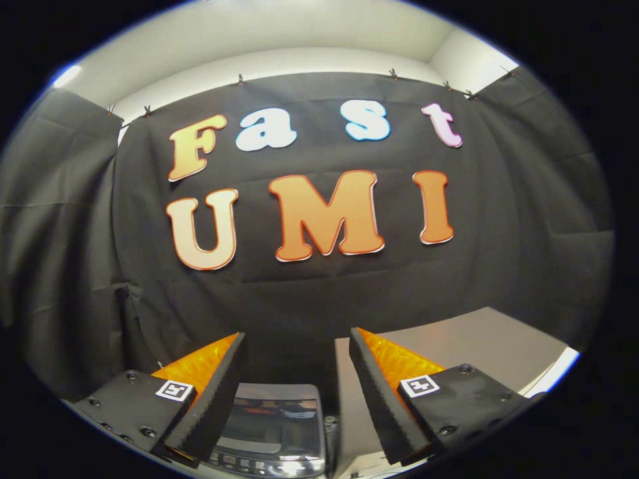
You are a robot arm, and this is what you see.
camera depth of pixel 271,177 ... 71 cm
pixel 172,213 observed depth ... 70 cm
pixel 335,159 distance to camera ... 71 cm
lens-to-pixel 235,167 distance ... 71 cm
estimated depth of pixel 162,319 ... 68 cm
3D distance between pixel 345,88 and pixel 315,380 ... 148 cm
